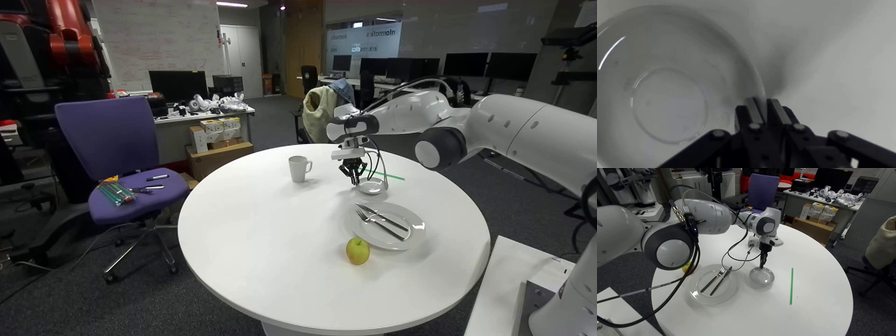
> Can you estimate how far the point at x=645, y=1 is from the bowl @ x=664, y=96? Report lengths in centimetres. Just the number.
7.2
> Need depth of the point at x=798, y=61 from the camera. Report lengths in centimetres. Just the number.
17.2
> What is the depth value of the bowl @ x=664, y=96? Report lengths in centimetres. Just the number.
19.0
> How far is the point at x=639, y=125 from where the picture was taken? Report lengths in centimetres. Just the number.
19.9
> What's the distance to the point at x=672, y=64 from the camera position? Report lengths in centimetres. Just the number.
18.3
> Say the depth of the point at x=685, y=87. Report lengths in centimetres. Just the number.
18.7
